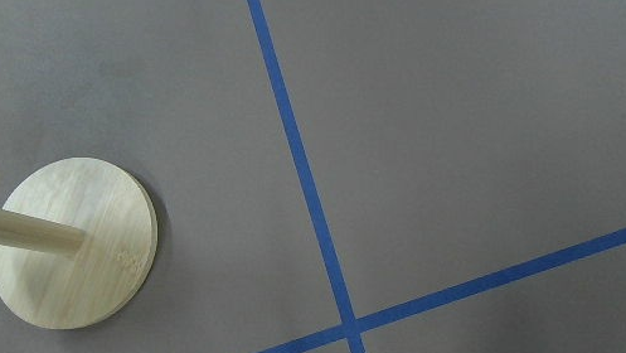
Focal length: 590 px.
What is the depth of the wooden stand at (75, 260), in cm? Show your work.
Real size: about 12.6 cm
Opposite edges: (75, 159), (75, 327)
Size in pixels = 327 - 159 = 168 px
Distance from the camera = focal length * real size / size in pixels = 590 * 12.6 / 168 = 44.2 cm
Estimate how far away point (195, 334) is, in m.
0.42
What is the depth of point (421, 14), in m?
0.46
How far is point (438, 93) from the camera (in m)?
0.45
